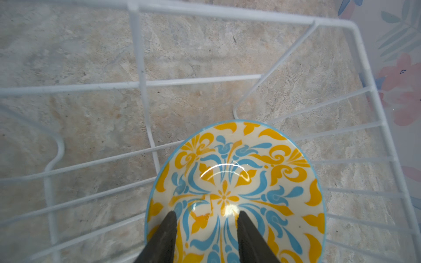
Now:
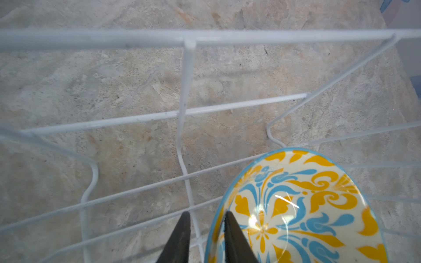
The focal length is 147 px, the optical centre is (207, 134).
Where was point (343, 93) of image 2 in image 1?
[303, 82]
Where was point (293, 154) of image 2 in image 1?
[245, 125]
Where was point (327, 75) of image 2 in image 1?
[289, 66]
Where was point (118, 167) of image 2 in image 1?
[86, 143]
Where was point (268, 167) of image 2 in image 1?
[223, 137]
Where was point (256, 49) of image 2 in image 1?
[225, 37]
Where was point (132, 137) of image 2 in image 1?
[101, 114]
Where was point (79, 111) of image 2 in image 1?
[41, 86]
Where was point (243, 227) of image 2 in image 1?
[206, 193]
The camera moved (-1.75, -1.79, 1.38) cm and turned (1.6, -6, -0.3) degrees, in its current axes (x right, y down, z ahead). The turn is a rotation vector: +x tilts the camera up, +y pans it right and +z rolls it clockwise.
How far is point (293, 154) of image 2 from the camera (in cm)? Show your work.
Same point in image 1: (245, 125)
Lens distortion: small
With the camera's turn undone = (245, 125) rotated by (-1.6, 6, 0.3) degrees = (262, 129)
Shift in x = 262 - 293 = -31 px
Pixels from centre = 262 - 207 = 55 px
Depth = (focal length * move right - pixels from centre * move ahead) / shift = (147 * (-1.75) - 55 * 1.38) / (-31) = (-257.25 - 75.9) / (-31) = -333.15 / (-31) = 10.7 cm
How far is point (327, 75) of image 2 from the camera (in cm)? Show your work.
Same point in image 1: (289, 66)
Lens distortion: small
With the camera's turn undone = (289, 66) rotated by (-1.6, 6, 0.3) degrees = (310, 67)
Shift in x = 310 - 327 = -17 px
Pixels from centre = 310 - 207 = 103 px
Depth = (focal length * move right - pixels from centre * move ahead) / shift = (147 * (-1.75) - 103 * 1.38) / (-17) = (-257.25 - 142.14) / (-17) = -399.39 / (-17) = 23.5 cm
